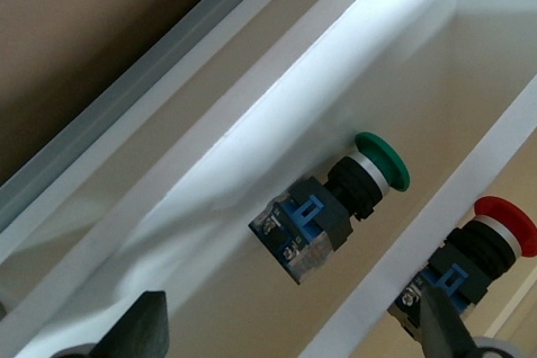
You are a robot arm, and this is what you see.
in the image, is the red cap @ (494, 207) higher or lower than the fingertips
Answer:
higher
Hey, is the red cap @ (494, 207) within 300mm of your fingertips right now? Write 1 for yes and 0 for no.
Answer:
1
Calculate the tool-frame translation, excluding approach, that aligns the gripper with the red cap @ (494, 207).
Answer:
right 96mm / up 21mm
